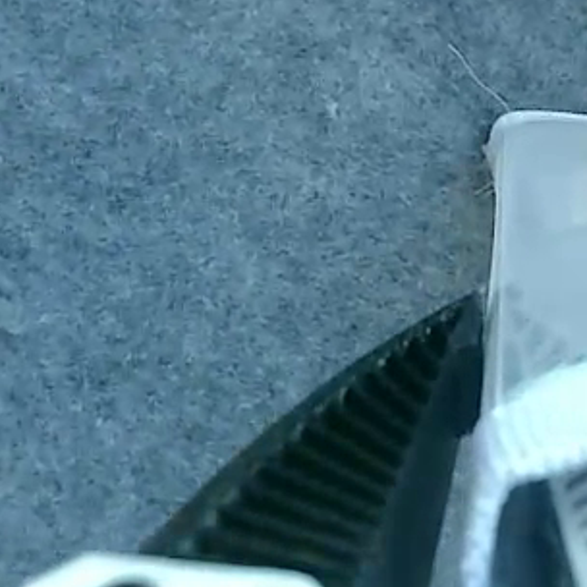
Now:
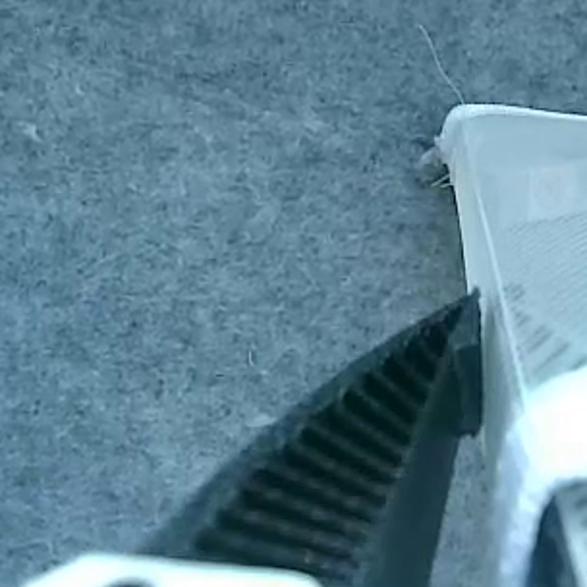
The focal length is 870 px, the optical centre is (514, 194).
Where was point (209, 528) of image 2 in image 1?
on the gripper
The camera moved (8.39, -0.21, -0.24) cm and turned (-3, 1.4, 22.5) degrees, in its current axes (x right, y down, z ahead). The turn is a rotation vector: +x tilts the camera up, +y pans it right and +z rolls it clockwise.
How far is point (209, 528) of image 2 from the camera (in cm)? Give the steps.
In image 1: it moves with the camera, so can't triangulate
Depth by eye ≈ 8.4 cm
